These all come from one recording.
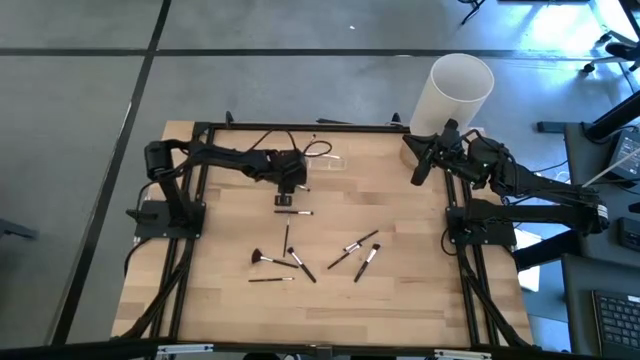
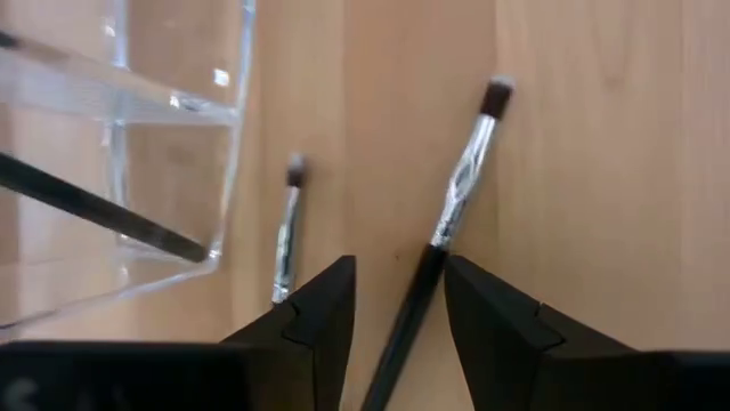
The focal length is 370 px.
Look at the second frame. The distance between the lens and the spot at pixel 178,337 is 14.0 cm.
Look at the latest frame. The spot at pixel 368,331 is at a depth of 11.9 cm.
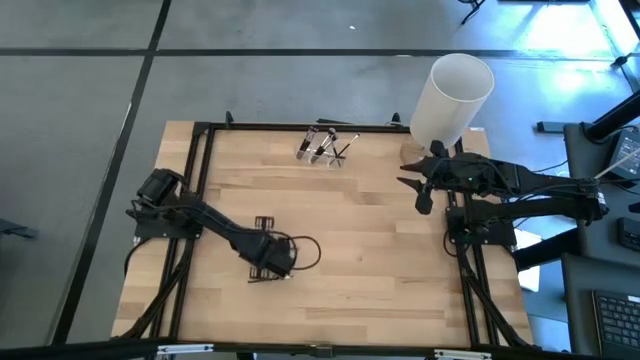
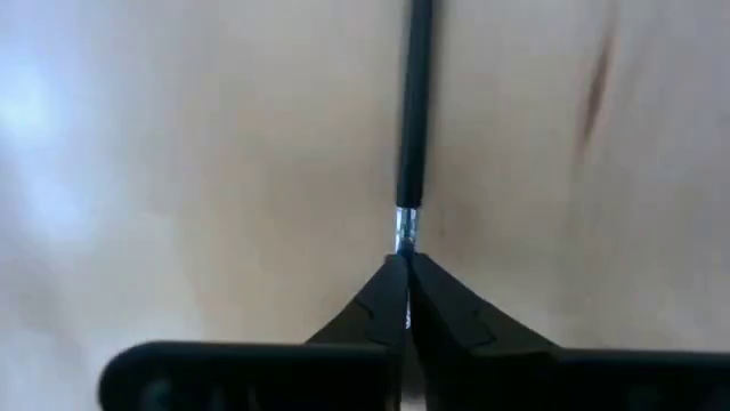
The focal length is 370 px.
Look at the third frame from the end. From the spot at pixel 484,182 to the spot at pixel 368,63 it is 5.2 cm.
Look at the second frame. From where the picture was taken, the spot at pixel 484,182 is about 10.9 cm away.
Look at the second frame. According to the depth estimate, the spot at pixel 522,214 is 10.6 cm from the camera.
